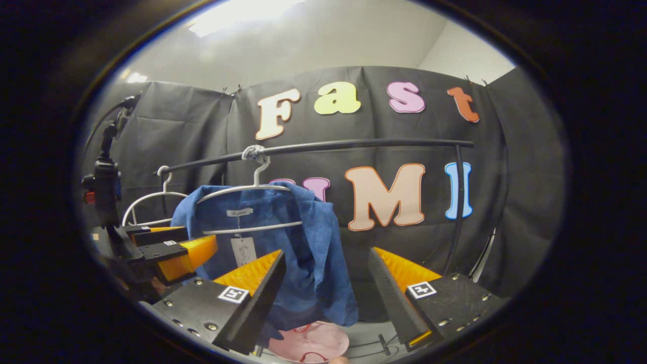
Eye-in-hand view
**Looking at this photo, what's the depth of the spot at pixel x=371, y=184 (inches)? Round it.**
26 in

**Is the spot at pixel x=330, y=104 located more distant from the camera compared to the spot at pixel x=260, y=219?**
Yes

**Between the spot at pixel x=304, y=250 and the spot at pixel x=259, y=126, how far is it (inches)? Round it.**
33 in

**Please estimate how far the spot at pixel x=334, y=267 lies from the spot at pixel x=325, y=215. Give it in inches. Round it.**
7 in

